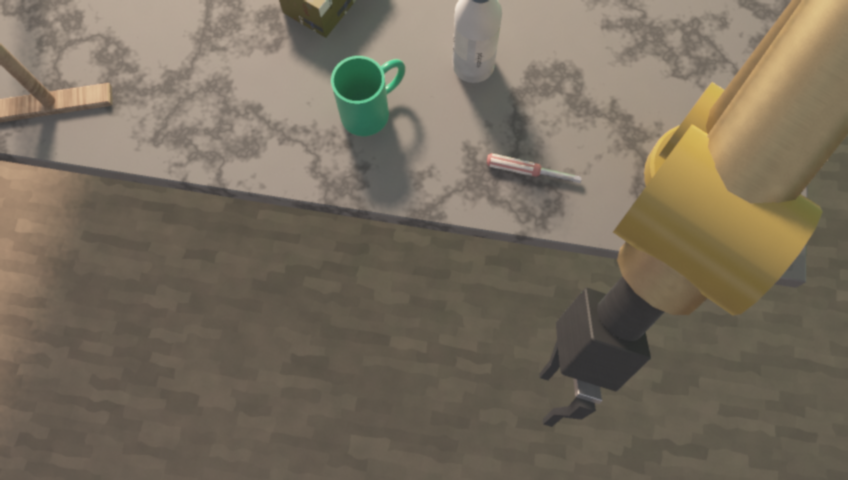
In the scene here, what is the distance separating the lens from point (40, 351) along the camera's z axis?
171.7cm

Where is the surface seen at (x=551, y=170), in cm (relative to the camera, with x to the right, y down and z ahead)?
(16.2, -8.8, 94.3)

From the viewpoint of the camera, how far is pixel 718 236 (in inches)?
20.36

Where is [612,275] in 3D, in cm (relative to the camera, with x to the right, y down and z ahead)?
(44.6, 8.4, 175.6)

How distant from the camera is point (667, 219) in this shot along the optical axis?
52.9cm

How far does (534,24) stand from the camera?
3.358ft

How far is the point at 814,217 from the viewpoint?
1.696 ft

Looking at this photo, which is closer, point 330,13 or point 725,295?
point 725,295

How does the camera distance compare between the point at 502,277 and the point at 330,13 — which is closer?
the point at 330,13

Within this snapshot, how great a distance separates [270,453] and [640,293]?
4.110 ft

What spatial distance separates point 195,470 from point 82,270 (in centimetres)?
55.5

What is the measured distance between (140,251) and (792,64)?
1.602 metres

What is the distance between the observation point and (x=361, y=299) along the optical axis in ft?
5.726

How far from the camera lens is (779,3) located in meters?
1.029

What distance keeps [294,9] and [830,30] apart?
0.706m

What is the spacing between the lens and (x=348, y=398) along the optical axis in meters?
1.676

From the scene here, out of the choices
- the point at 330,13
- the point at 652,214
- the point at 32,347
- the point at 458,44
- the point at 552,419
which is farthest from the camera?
the point at 32,347
